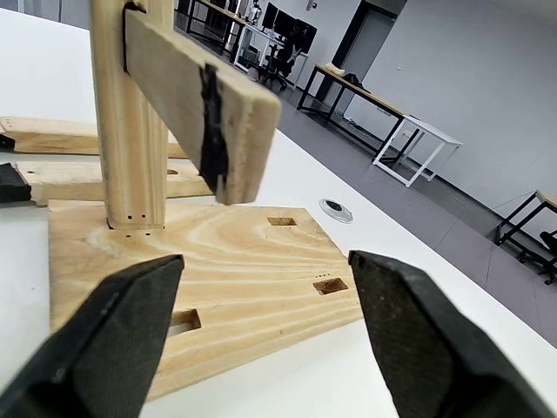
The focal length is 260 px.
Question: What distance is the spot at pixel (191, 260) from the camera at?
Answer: roughly 7.4 inches

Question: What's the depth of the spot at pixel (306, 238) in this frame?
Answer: roughly 10.5 inches

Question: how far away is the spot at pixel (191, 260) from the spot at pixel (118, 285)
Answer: roughly 4.9 inches

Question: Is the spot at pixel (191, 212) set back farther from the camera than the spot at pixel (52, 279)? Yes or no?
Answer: yes

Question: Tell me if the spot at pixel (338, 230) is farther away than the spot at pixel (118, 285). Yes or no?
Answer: yes

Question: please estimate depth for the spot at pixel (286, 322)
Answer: roughly 7.2 inches

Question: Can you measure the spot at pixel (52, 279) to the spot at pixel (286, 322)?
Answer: roughly 5.6 inches

